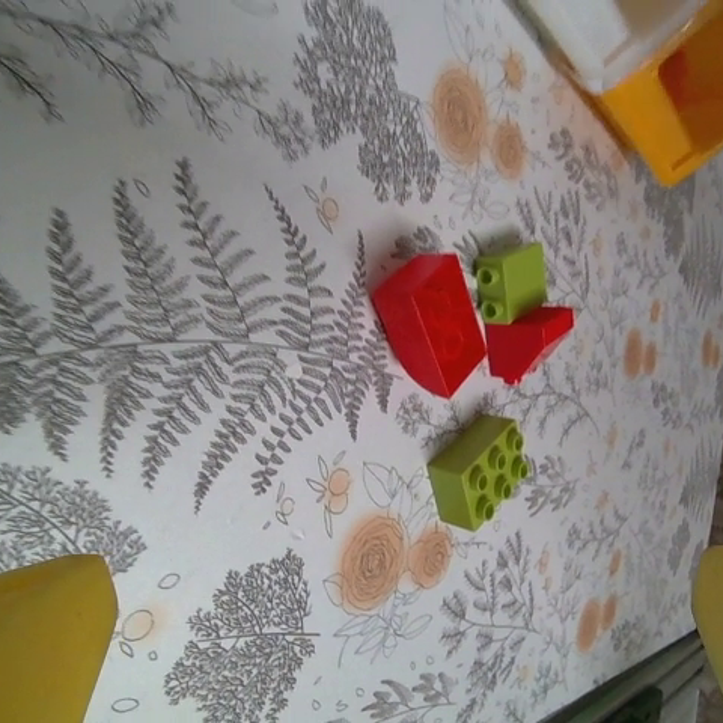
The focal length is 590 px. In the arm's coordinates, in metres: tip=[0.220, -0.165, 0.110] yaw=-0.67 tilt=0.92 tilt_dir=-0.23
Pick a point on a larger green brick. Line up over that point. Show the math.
Larger green brick: at (481, 470)
Spot straight below the gripper: (121, 468)
Gap right in the picture ~ 0.144 m
Gap up in the picture ~ -0.030 m
Picture right, in the arm's axes = (cos(yaw), sin(yaw)) = (cos(-0.67), sin(-0.67)) = (0.784, -0.621)
Picture up, in the arm's axes = (-sin(yaw), cos(yaw)) = (0.621, 0.784)
Move = gap right * picture right + gap up * picture up = 0.144 * (0.784, -0.621) + (-0.030) * (0.621, 0.784) = (0.094, -0.113) m
Target = tip + move = (0.220, -0.165) + (0.094, -0.113) = (0.314, -0.278) m
Distance to move = sqrt(0.094**2 + (-0.113)**2) = 0.147 m
Already lined up (within 0.02 m)? 0.147 >= 0.02, so no
